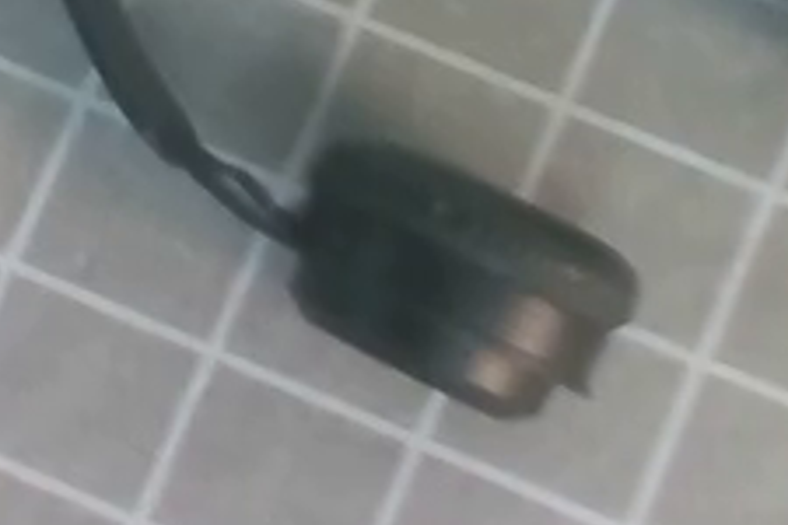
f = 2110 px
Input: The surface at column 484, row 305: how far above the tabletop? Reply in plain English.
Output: It's 2.0 inches up.
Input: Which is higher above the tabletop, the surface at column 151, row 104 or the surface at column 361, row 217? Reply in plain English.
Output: The surface at column 361, row 217 is higher.
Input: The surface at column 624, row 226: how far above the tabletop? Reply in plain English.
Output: Its height is 0.0 inches.
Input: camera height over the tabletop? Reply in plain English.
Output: The camera is at 18.1 inches.
